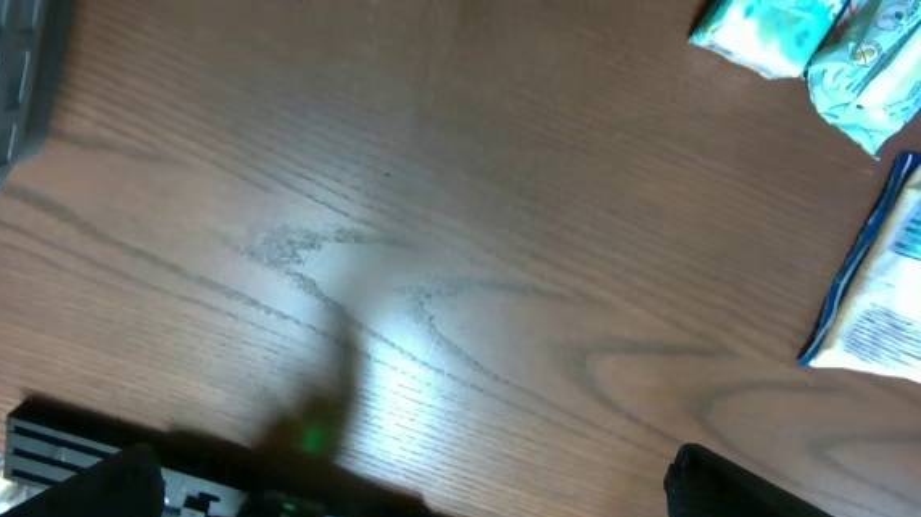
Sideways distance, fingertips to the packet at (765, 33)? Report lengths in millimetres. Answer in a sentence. The lateral offset of the packet at (765, 33) from the gripper fingertips is 167 mm right.
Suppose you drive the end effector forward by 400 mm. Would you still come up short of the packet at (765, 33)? Nope
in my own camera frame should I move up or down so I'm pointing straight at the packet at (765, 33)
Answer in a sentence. The gripper, to aim squarely at the packet at (765, 33), must move in the image up.
